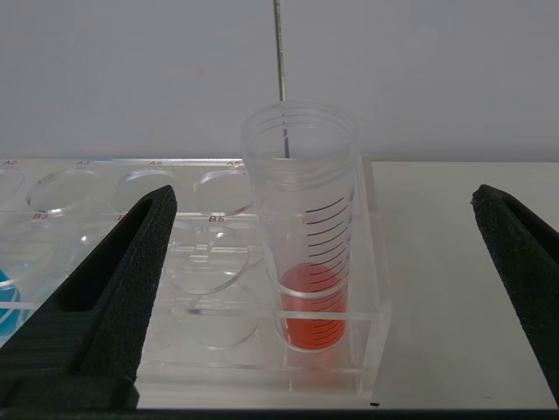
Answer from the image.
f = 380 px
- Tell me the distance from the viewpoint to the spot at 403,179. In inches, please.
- 11.3 inches.
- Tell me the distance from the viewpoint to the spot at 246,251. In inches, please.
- 10.3 inches.
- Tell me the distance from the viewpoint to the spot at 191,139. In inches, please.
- 11.8 inches.
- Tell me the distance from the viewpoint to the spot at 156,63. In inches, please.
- 10.2 inches.
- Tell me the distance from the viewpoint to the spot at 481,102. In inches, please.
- 10.3 inches.
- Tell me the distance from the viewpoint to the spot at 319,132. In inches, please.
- 11.3 inches.
